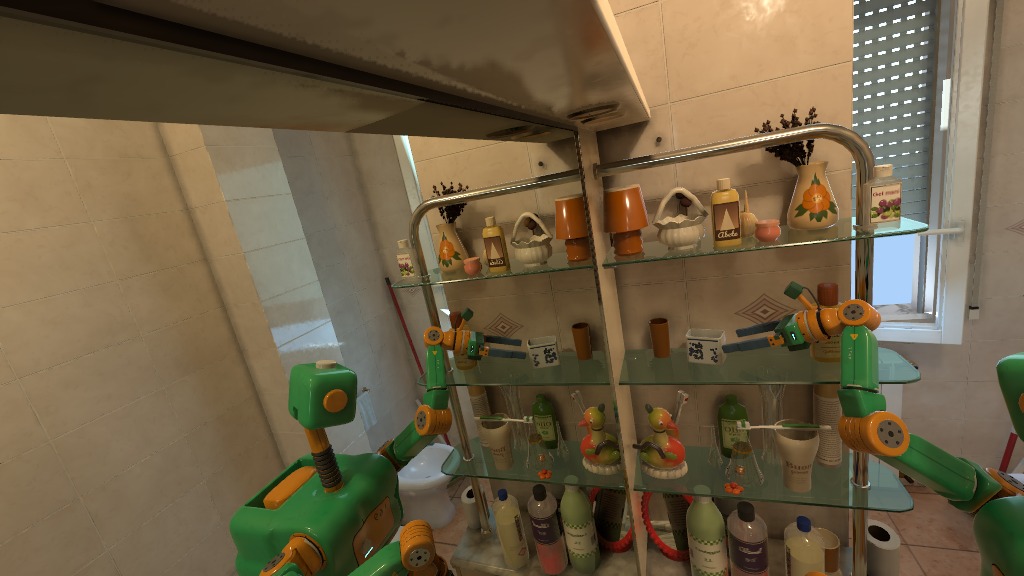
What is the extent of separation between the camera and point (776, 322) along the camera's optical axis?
0.92m

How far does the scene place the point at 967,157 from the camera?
1.58 metres

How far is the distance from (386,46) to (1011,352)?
2931 millimetres

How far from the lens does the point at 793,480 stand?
94.2 centimetres

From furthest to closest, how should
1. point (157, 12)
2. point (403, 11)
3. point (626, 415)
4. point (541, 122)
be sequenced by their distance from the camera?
point (626, 415) > point (541, 122) > point (403, 11) > point (157, 12)

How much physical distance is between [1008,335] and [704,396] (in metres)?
1.92

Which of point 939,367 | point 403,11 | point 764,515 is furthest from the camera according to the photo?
point 939,367

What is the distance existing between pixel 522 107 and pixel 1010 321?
8.768ft

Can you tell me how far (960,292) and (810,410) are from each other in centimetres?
130.0

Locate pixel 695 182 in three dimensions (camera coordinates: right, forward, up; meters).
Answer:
(0.418, 0.964, 0.241)

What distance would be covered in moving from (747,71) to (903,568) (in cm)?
228.0

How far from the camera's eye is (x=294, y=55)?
0.19 meters

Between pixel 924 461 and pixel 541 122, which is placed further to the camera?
pixel 924 461

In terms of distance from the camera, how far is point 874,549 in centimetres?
98.8

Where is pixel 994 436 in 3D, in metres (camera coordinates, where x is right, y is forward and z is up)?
(2.332, 2.044, -0.718)

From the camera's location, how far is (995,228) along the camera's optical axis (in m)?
1.82

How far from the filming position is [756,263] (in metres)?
0.97

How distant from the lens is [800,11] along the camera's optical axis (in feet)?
2.68

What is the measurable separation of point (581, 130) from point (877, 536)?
3.961 feet

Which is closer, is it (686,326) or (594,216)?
(594,216)

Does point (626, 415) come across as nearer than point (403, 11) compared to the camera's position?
No

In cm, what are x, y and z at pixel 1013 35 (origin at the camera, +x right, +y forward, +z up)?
(193.6, 163.3, 97.5)

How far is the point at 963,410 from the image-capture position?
6.738 ft
